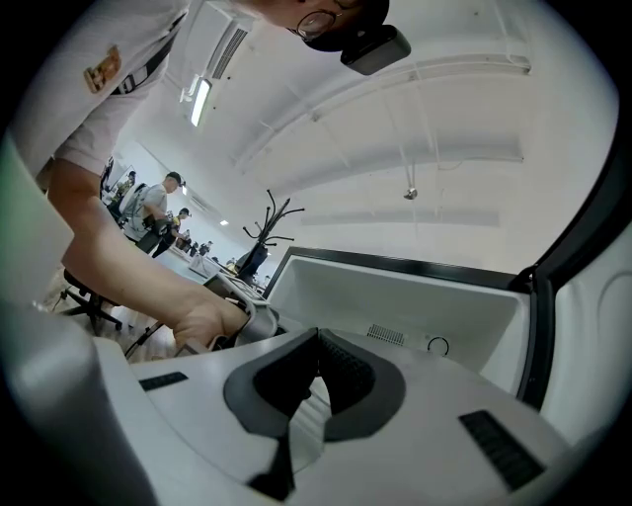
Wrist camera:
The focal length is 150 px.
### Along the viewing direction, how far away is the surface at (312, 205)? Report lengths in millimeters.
5242 millimeters.

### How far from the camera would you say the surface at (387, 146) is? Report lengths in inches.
99.4 inches.

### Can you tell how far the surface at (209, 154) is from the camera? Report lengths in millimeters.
4013 millimeters.

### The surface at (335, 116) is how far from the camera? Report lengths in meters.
2.376 meters.

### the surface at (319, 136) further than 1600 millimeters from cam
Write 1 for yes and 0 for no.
1

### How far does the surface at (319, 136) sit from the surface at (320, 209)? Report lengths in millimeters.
2557 millimeters.

